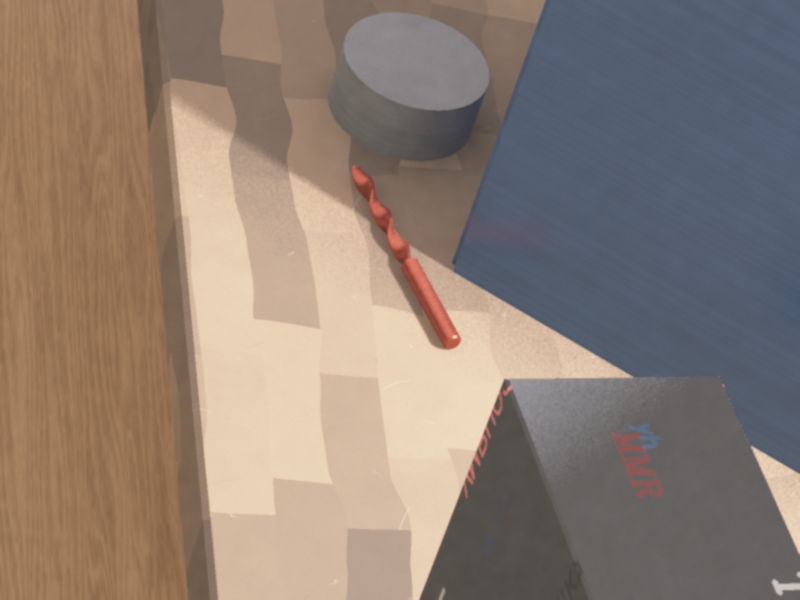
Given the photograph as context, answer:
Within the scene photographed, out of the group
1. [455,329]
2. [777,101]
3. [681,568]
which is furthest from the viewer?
[455,329]

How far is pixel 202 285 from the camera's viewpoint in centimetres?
108.0

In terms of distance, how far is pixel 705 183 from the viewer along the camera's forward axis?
1044 millimetres

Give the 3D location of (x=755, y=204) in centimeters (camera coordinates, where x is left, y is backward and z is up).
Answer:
(-11.6, -103.8, 3.1)

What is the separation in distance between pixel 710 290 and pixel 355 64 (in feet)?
0.550

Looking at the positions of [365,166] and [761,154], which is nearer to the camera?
[761,154]

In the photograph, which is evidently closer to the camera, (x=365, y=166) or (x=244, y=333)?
(x=244, y=333)

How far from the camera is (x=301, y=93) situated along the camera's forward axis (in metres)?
1.169

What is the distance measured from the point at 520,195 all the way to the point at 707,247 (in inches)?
2.74

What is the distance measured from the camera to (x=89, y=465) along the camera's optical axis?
1.858m

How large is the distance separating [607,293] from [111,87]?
106.7 centimetres

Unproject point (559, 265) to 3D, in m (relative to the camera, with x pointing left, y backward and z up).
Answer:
(-0.055, -1.092, 0.012)

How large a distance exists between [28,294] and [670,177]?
3.132ft

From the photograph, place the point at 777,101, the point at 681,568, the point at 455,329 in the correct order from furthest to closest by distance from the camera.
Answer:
the point at 455,329
the point at 777,101
the point at 681,568

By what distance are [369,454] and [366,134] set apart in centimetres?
15.7

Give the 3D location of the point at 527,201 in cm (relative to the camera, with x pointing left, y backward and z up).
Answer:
(-4.3, -108.5, 3.4)

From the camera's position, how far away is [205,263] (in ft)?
3.571

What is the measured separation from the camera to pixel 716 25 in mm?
1010

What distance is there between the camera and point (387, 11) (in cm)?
121.9

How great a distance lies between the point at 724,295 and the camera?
1.064m

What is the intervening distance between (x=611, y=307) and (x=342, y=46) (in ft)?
0.496

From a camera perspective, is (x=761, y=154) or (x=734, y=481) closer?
(x=734, y=481)

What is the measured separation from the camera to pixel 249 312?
1.076 m
